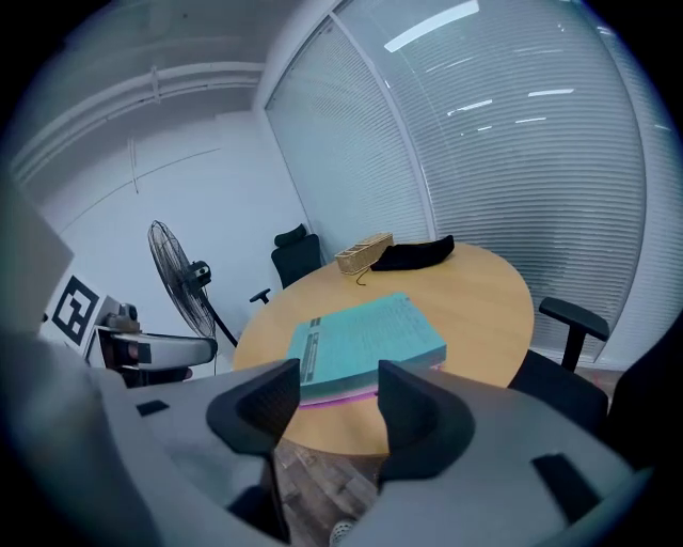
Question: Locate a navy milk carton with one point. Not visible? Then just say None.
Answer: None

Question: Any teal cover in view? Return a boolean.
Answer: true

